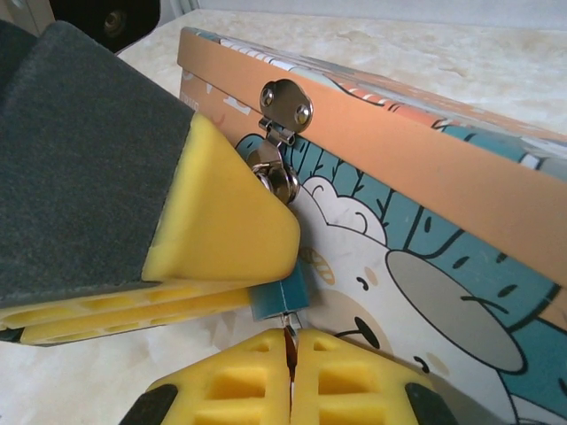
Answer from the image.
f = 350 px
The 3D distance between the surface at [322, 116] and the surface at [93, 411] comes to 174 mm.
Of the surface at [443, 235] and the surface at [221, 40], the one farther from the camera is the surface at [221, 40].
The surface at [260, 65] appears at a camera distance of 106 mm.
Weighing the surface at [330, 307] against the surface at [93, 411] for camera distance, the nearer is the surface at [330, 307].
